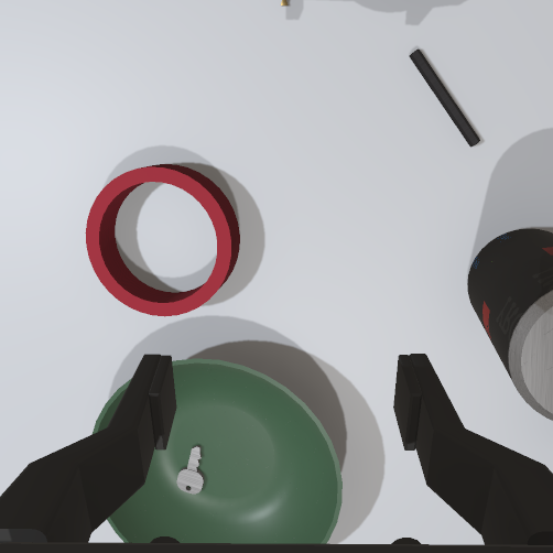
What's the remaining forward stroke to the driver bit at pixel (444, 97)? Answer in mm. 229 mm
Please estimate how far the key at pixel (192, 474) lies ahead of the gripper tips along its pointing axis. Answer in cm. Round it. 20 cm
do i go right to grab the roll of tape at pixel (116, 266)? no
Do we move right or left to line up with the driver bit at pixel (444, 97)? right
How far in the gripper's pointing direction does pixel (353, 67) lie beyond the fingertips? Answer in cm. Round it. 24 cm
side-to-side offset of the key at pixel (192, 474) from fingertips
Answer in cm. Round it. 6 cm to the left
